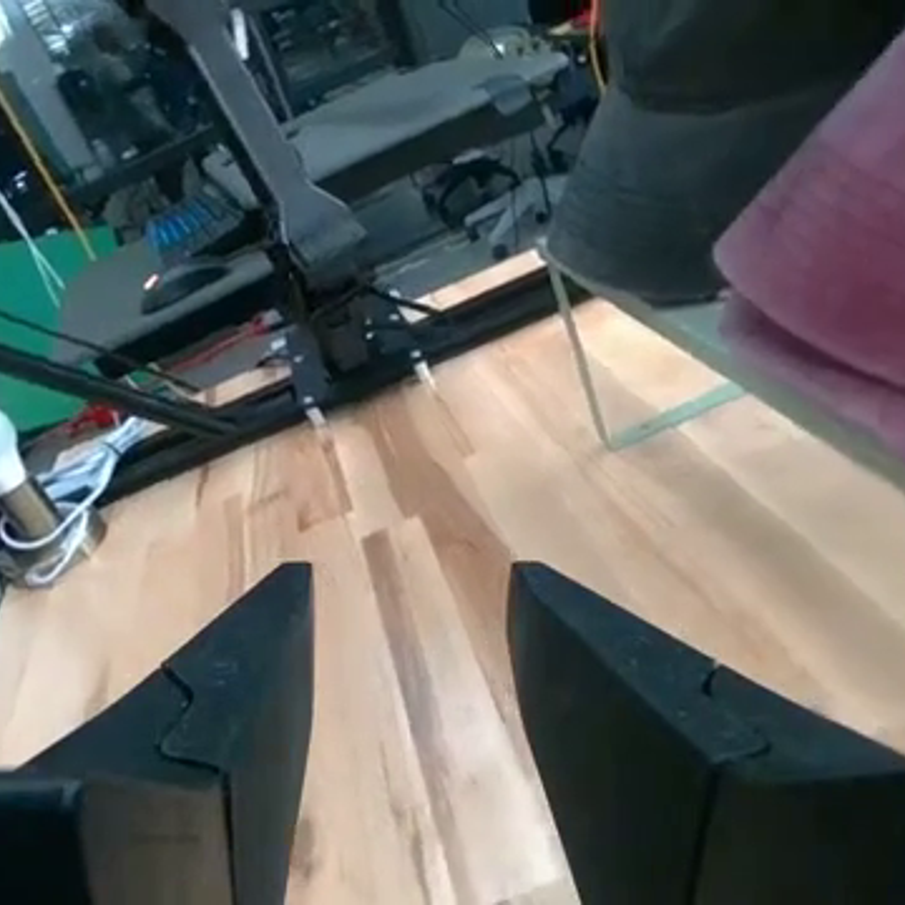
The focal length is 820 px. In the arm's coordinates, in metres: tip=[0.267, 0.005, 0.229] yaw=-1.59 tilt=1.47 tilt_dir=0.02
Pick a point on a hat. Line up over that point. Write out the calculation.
Hat: pixel (735, 66)
Where the gripper would land: below the image
Gap right in the image: about 0.156 m
Gap up in the image: about 0.270 m
Image right, in the arm's axes = (cos(yaw), sin(yaw)) = (cos(-1.59), sin(-1.59)) = (-0.019, -1.000)
Image up, in the arm's axes = (-sin(yaw), cos(yaw)) = (1.000, -0.019)
Move = gap right * image right + gap up * image up = 0.156 * (-0.019, -1.000) + 0.270 * (1.000, -0.019) = (0.267, -0.161) m
Goal = tip + move = (0.267, 0.005) + (0.267, -0.161) = (0.534, -0.156) m
Distance to move = sqrt(0.267^2 + (-0.161)^2) = 0.312 m
Lined up before the move (within 0.02 m)? 0.312 >= 0.02, so no
